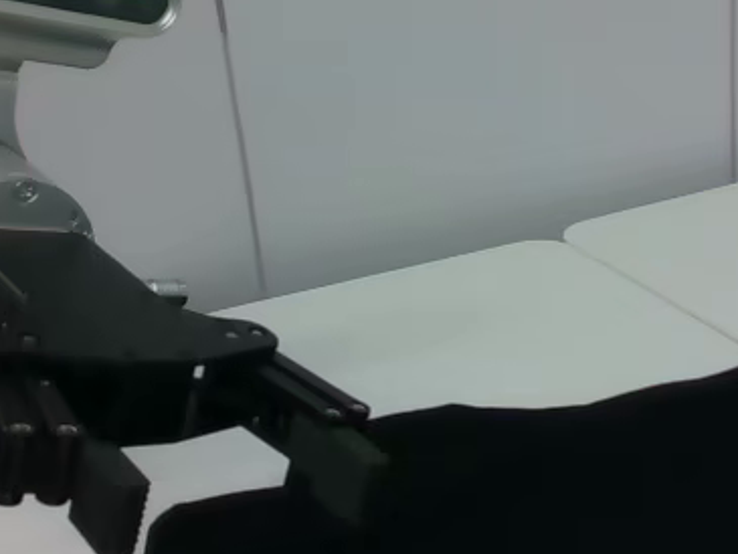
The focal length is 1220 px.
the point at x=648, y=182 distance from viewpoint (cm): 97.5
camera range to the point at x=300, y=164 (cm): 89.0
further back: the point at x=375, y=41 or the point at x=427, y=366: point at x=375, y=41
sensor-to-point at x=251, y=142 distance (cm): 87.4
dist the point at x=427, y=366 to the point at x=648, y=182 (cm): 34.0
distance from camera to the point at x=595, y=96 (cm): 93.3
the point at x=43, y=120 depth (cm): 82.9
